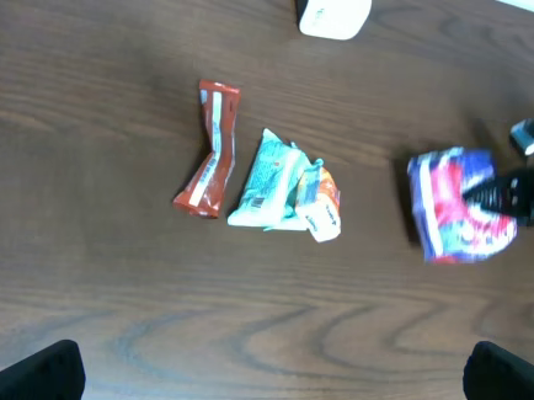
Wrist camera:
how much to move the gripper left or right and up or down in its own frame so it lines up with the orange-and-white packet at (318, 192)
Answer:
4.7 centimetres to the right, then 8.9 centimetres down
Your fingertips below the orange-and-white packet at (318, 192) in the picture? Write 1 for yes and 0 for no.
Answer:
1
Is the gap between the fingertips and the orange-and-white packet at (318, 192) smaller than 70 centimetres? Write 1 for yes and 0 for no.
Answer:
1
